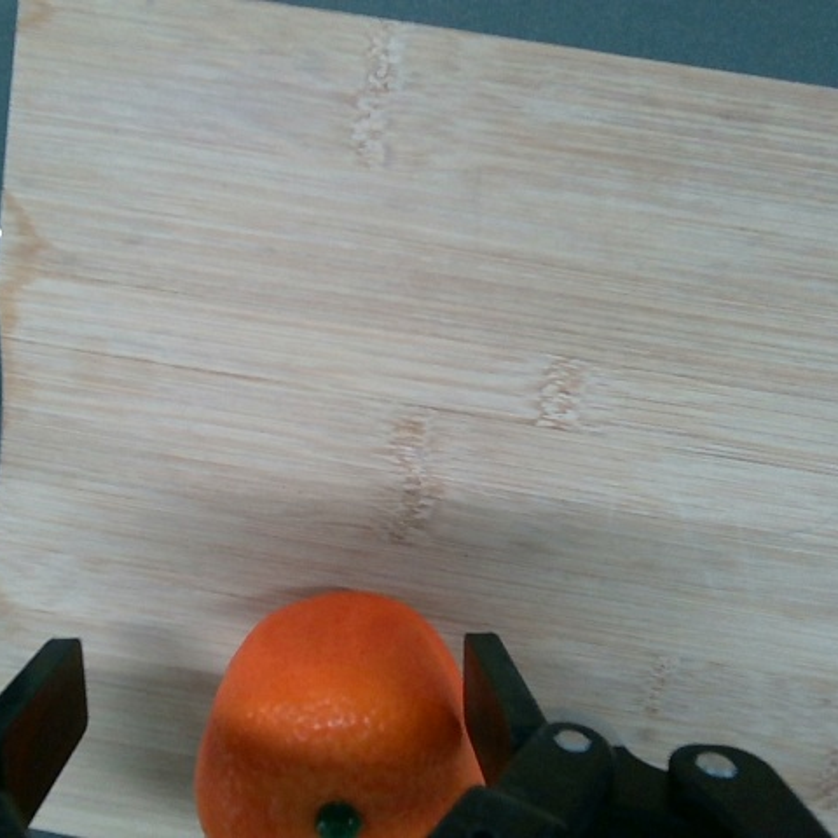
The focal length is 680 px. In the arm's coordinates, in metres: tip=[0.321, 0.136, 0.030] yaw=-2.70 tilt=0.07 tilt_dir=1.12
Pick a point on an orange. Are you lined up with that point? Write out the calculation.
Orange: at (339, 718)
Spot straight below the gripper: (276, 682)
Gap right in the image: about 0.016 m
Gap up in the image: about 0.003 m
Image right, in the arm's axes = (cos(yaw), sin(yaw)) = (cos(-2.70), sin(-2.70)) = (-0.904, -0.427)
Image up, in the arm's axes = (-sin(yaw), cos(yaw)) = (0.427, -0.904)
Move = gap right * image right + gap up * image up = 0.016 * (-0.904, -0.427) + 0.003 * (0.427, -0.904) = (-0.013, -0.010) m
New position = tip + move = (0.321, 0.136) + (-0.013, -0.010) = (0.308, 0.126) m
Distance to move = sqrt((-0.013)^2 + (-0.010)^2) = 0.016 m
Lined up (within 0.02 m)? 0.016 < 0.02, so yes
